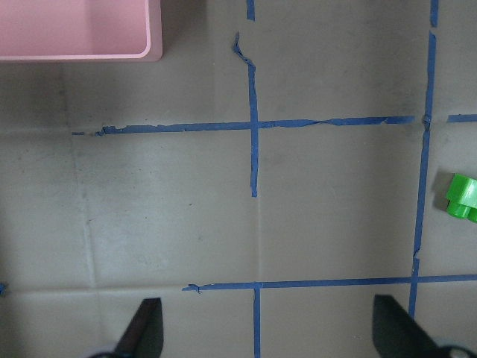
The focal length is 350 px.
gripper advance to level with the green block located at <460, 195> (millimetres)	310
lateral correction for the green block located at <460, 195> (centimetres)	right 29
